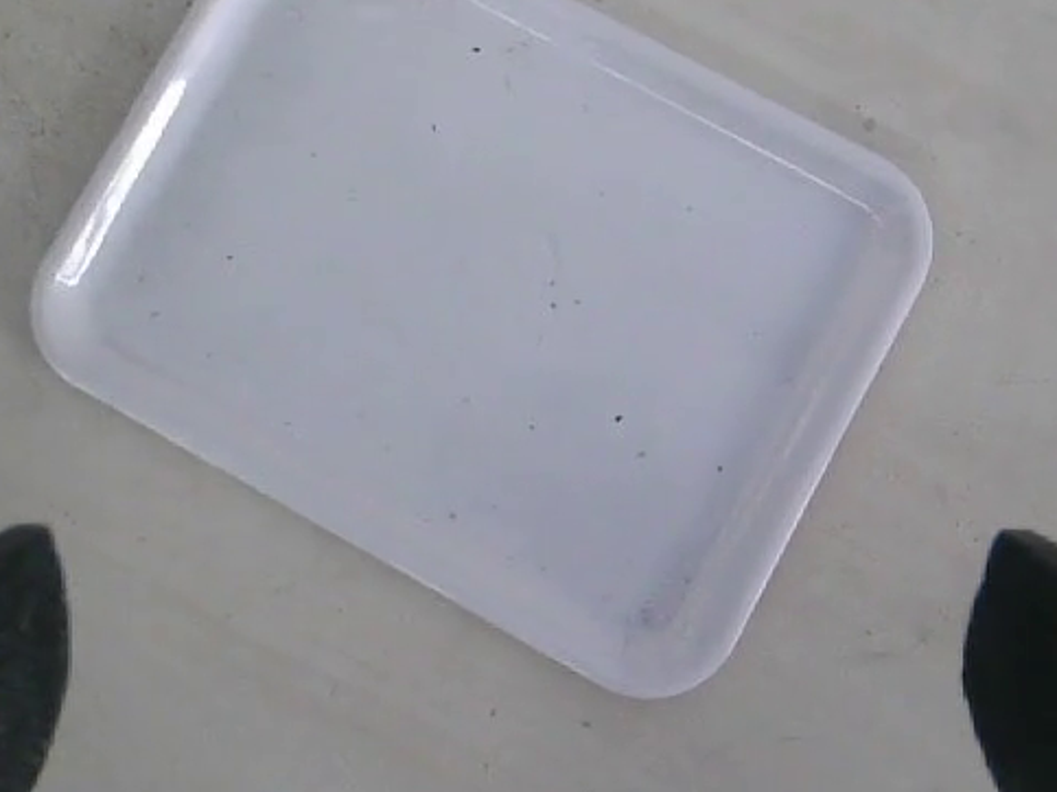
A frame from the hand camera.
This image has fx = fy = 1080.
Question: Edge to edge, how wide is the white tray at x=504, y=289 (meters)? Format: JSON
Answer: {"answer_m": 0.266}

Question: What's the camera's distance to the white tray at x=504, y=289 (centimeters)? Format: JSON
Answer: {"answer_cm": 37.1}

